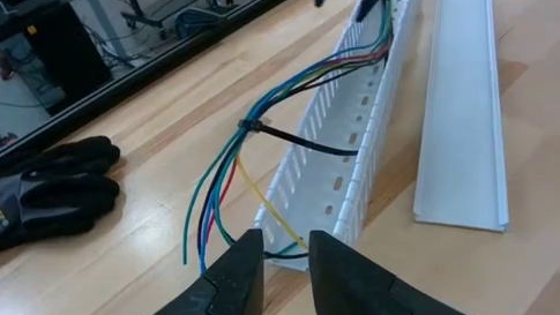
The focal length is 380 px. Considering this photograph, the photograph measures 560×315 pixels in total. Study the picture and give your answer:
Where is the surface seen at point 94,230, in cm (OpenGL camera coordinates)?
(-15.9, -6.2, -30.4)

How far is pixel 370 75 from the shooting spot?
1.206 ft

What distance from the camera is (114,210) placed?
31.7 cm

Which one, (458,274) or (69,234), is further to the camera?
(69,234)

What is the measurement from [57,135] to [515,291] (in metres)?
0.440

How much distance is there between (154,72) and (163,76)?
13 mm

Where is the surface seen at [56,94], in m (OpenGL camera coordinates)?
(-1.526, 0.433, -2.452)

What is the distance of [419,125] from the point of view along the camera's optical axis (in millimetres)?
312

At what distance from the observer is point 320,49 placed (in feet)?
1.425

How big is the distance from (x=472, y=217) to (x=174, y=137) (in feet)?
0.889

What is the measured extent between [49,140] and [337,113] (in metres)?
0.317

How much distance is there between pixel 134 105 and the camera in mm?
440

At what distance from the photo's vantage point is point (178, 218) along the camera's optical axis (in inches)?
11.61

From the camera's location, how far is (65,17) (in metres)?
2.271

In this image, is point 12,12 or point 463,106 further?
point 12,12

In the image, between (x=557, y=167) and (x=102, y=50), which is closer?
(x=557, y=167)

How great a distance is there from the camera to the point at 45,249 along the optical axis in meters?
0.299

